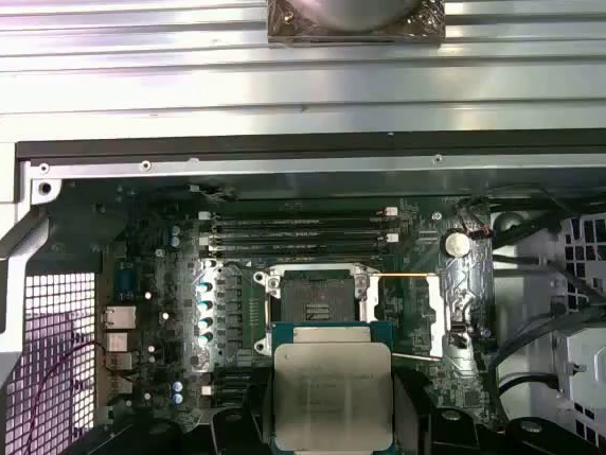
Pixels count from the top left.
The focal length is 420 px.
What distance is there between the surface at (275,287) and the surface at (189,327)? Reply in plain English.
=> I get 7.8 centimetres.
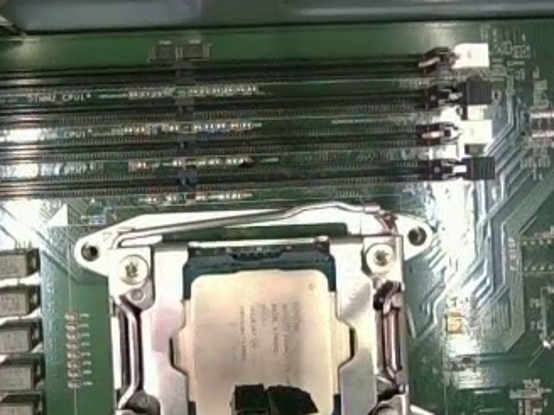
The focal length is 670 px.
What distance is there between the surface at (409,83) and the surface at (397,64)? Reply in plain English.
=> I get 0.6 centimetres.
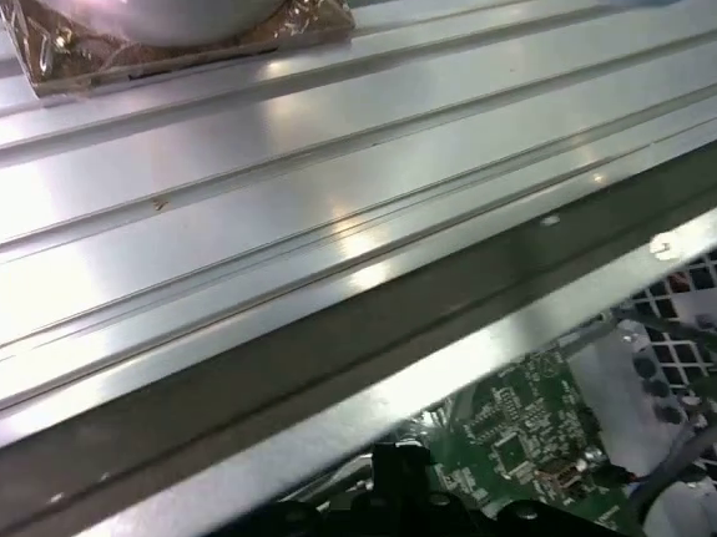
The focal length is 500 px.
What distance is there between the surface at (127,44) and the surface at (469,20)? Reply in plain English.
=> I get 19.7 centimetres.
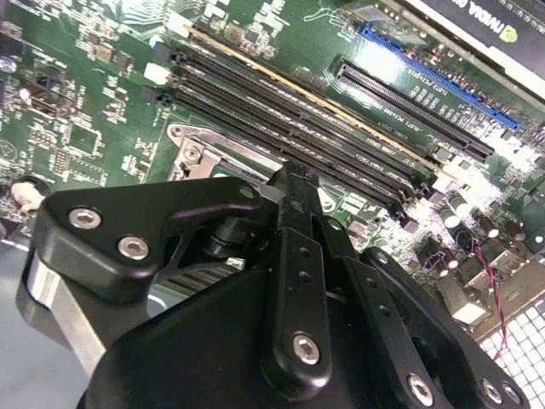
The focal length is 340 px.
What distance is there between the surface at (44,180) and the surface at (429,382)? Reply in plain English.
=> I get 21.9 centimetres.
